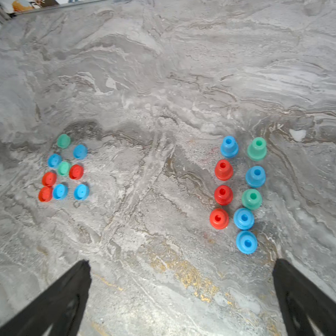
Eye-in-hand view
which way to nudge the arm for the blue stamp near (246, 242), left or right right
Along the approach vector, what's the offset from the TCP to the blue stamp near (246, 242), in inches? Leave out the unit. 4.0
